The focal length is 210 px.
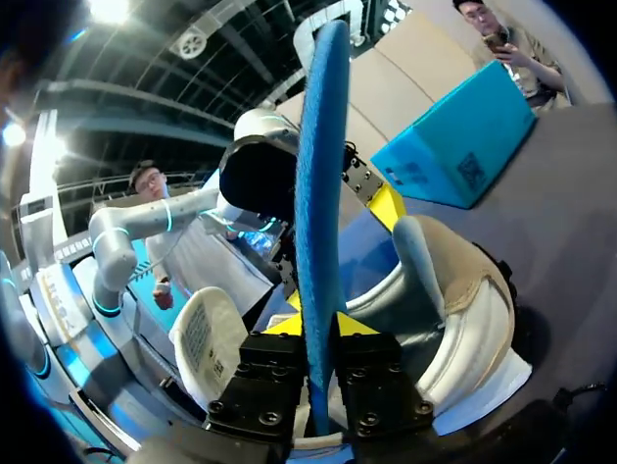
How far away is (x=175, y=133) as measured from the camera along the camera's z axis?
4.062 m

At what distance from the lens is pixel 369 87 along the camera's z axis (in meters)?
1.774

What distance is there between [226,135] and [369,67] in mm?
5037

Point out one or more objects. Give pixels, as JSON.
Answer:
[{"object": "insole", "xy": [317, 173]}, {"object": "shoe", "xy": [464, 291]}]

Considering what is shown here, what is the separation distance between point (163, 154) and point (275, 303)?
5686 mm

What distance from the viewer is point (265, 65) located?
4024 millimetres

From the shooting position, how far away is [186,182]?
225.96 inches

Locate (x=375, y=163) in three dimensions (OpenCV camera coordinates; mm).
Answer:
(181, -189, 521)

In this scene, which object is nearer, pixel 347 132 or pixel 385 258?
pixel 385 258

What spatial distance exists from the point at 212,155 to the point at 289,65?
354.1 centimetres

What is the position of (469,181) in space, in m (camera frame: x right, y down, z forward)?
(0.224, -0.073, 0.218)

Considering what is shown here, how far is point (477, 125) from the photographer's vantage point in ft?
0.641

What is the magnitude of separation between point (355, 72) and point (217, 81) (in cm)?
379.9

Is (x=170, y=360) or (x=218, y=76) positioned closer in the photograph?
(x=170, y=360)

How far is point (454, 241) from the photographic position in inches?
2.86

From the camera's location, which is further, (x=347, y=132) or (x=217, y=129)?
(x=217, y=129)

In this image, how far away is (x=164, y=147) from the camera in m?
4.071

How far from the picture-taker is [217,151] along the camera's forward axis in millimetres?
5685
